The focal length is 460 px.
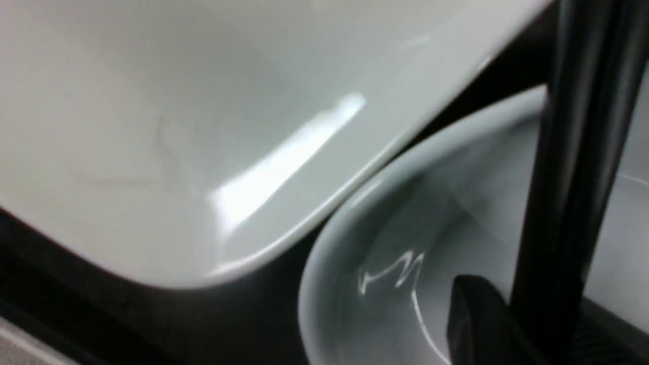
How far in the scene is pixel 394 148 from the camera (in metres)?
0.10

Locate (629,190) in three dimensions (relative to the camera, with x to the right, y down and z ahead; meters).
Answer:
(0.080, 0.000, 0.125)

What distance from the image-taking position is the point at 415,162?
0.10m

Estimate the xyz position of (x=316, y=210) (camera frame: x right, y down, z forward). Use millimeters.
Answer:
(-4, 5, 105)

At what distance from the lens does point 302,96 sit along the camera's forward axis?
0.12 m

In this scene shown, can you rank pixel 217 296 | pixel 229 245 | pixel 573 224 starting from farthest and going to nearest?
pixel 217 296
pixel 229 245
pixel 573 224

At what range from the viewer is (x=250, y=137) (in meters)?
0.12

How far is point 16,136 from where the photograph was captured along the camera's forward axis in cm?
11.4

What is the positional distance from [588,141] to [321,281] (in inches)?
2.54

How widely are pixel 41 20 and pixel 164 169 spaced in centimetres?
4.5

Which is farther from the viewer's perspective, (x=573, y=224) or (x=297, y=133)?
(x=297, y=133)

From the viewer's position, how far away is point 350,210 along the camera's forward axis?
10.5cm

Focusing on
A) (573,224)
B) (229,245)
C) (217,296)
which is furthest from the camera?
(217,296)

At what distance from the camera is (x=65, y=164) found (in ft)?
0.38

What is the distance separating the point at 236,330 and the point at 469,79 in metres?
0.10

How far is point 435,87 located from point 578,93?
0.03 metres

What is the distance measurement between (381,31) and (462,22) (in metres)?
0.02

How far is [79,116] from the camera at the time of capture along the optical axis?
0.12 metres

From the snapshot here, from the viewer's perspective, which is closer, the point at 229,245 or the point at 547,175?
the point at 547,175

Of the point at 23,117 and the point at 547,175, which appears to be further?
the point at 23,117

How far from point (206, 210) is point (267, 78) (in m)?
0.04

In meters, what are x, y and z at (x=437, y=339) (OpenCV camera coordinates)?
(0.032, 0.045, 0.140)

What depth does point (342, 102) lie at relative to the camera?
0.11m
